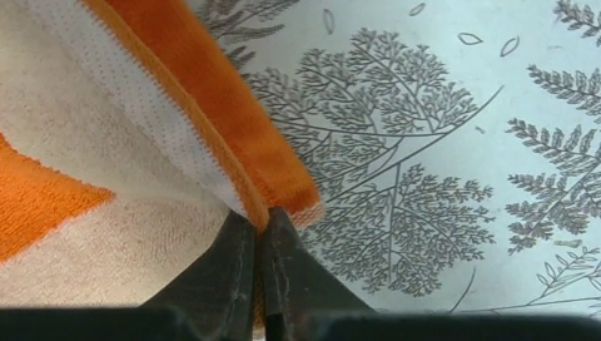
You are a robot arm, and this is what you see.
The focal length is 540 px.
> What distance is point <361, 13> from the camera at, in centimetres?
15.9 cm
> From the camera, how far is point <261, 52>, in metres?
0.165 m
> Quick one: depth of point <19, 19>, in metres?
0.149 m
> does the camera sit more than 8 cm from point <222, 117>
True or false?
true
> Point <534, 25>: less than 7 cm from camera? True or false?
false
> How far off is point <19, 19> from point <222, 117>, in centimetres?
6.5 cm
